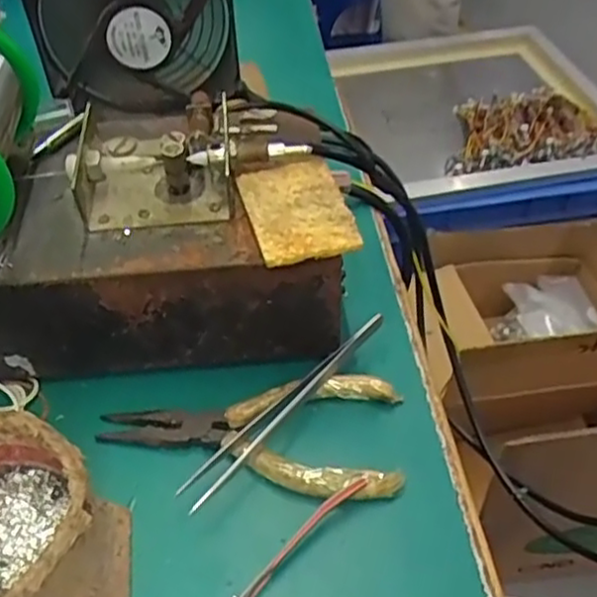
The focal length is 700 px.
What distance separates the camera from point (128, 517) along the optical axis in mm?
285

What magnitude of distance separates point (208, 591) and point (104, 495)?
0.062 meters

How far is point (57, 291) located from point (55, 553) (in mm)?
105

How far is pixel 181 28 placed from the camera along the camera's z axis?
1.414 feet

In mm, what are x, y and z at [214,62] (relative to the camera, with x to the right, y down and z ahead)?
(-56, -156, 470)

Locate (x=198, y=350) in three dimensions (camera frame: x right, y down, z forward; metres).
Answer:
(-0.046, 0.024, 0.326)

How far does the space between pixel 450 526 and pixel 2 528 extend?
0.179m

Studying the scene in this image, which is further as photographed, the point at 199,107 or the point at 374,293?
the point at 374,293

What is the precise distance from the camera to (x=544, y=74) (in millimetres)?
1083

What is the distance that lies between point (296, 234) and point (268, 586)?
5.48 inches

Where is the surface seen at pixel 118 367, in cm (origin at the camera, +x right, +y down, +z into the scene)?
(-8.5, 3.3, 32.9)

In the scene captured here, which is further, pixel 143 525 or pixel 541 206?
pixel 541 206

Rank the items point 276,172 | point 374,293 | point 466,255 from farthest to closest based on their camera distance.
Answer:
point 466,255
point 374,293
point 276,172

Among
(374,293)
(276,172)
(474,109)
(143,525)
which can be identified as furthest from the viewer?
(474,109)

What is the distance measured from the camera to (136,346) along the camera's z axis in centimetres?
32.0

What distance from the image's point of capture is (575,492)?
0.735 m

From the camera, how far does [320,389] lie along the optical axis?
12.63 inches

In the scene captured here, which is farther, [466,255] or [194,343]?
[466,255]

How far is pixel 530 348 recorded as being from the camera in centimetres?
76.3

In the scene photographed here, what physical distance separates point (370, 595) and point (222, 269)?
140 millimetres

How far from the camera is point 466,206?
0.997 metres

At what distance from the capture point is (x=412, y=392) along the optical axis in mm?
328

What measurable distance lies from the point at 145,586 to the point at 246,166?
7.18 inches
